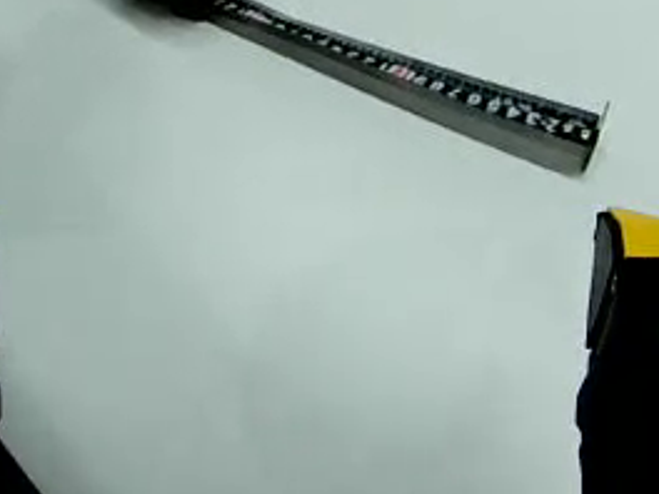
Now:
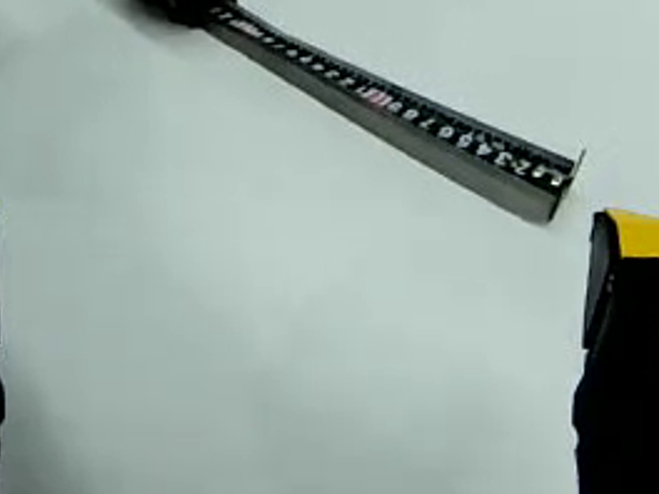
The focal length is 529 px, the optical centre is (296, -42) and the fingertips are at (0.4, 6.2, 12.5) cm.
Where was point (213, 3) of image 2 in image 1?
out of view
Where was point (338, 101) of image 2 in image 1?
[358, 79]
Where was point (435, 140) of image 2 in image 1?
[464, 108]
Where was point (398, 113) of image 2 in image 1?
[423, 85]
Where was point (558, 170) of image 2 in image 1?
[586, 124]
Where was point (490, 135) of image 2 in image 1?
[516, 98]
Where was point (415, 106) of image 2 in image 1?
[440, 77]
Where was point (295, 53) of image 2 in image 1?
[310, 37]
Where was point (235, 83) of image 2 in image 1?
[245, 70]
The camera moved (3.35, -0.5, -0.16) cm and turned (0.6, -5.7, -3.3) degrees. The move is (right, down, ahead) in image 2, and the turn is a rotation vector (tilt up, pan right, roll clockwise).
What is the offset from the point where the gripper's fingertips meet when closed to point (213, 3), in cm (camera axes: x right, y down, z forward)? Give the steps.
In image 1: out of view, so can't triangulate
Depth by eye ≈ 33.4 cm
Right of the camera = (x - centre x) × depth / focal length = (213 - 296) × 33.4 / 529 = -5.2 cm
Down from the camera = (y - centre y) × depth / focal length = (3 - (-42)) × 33.4 / 529 = 2.8 cm
From the fingertips = (right, down, depth) - fingertips = (-5.2, 2.8, 33.4) - (0.4, 6.2, 12.5) = (-5.6, -3.4, 20.9) cm
Between the fingers? no
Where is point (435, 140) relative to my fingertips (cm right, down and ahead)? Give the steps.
In image 1: (464, 108)
Lens distortion: noticeable, but triangulation still works here
Corrected for the turn = (464, 108) rotated by (-0.6, 5.7, 3.3) degrees = (515, 131)
Parallax in x = 515 - 435 = 80 px
Pixels from centre = 515 - 296 = 219 px
Depth = (focal length × move right - pixels from centre × move ahead) / parallax = (529 × 3.35 - 219 × (-0.16)) / 80 = (1772.15 - (-35.04)) / 80 = 1807.19 / 80 = 22.6 cm
Right of the camera ≈ 6.4 cm
Down from the camera ≈ 8.3 cm
From the fingertips = (right, down, depth) - fingertips = (6.4, 8.3, 22.6) - (0.4, 6.2, 12.5) = (6.0, 2.1, 10.1) cm
Between the fingers? no
